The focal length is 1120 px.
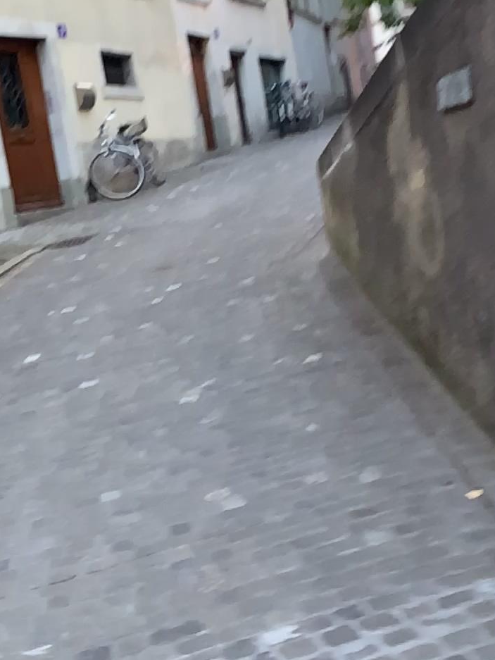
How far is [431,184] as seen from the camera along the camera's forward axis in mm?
4531

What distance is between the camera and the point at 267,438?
14.8 feet

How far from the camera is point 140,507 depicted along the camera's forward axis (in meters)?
4.06

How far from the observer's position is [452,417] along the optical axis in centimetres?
436

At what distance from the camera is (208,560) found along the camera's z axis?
3.51 meters
